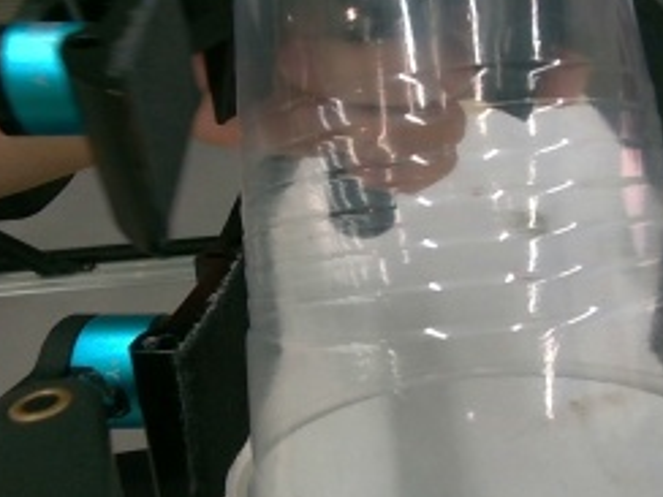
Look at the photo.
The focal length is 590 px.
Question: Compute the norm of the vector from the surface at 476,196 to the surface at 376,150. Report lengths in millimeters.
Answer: 14

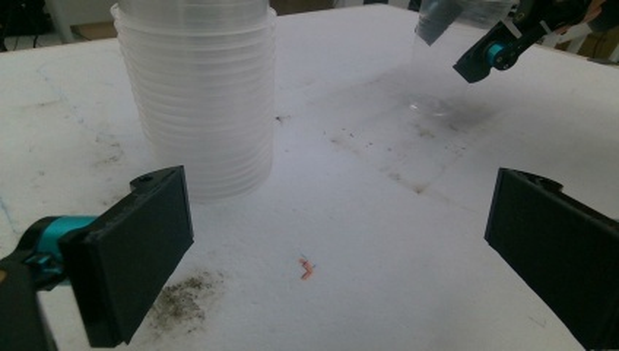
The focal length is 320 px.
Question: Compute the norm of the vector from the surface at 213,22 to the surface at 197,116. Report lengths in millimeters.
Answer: 41

